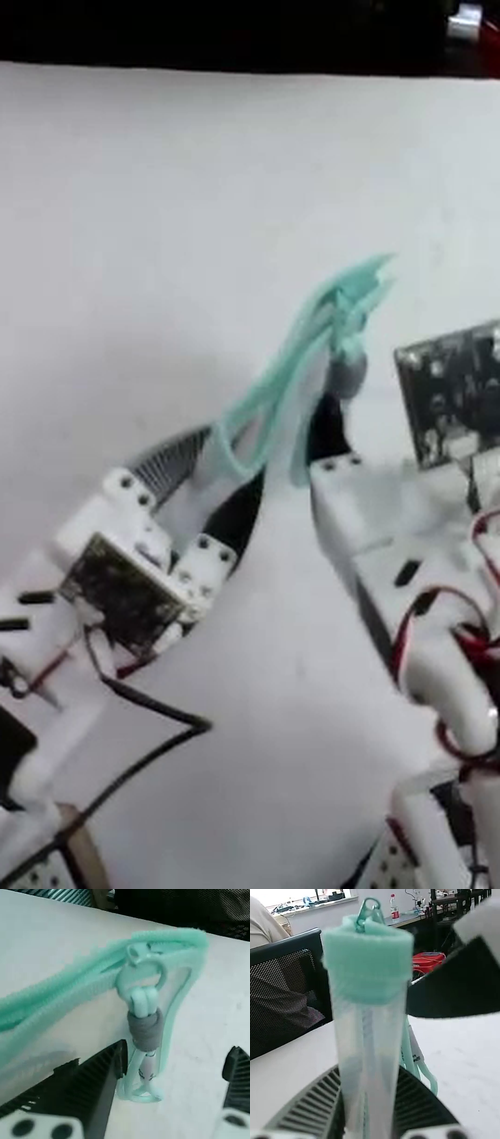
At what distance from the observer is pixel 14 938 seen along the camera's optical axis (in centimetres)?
43.7

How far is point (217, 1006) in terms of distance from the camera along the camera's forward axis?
0.331 meters

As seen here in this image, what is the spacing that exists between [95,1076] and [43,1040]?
0.755 ft

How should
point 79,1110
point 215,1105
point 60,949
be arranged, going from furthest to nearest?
1. point 60,949
2. point 215,1105
3. point 79,1110

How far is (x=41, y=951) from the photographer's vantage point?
41.5 centimetres

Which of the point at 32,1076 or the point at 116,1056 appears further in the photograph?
the point at 32,1076

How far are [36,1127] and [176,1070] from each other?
0.752 feet

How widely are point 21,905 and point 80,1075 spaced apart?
50.2 centimetres

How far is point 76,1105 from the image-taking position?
0.299 ft

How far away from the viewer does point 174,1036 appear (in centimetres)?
30.9

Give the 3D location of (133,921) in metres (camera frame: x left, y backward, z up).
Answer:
(-0.016, -0.449, 0.177)

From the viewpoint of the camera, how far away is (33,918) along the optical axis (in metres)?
0.470

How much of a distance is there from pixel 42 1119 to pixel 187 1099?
0.717ft

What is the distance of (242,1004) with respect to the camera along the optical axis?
0.330m

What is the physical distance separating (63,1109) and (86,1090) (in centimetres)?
1.4

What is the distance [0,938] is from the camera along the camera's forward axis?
0.440m

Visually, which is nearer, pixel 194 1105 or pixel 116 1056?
pixel 116 1056

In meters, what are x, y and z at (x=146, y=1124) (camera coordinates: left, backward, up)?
(-0.023, -0.254, -0.117)

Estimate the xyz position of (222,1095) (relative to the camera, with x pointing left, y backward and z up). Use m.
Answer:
(-0.109, -0.264, -0.092)

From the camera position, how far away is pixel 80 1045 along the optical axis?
31.1 cm

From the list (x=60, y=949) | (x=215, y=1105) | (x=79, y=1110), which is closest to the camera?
(x=79, y=1110)

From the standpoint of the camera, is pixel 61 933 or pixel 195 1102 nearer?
pixel 195 1102

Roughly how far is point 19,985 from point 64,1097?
32.1 centimetres
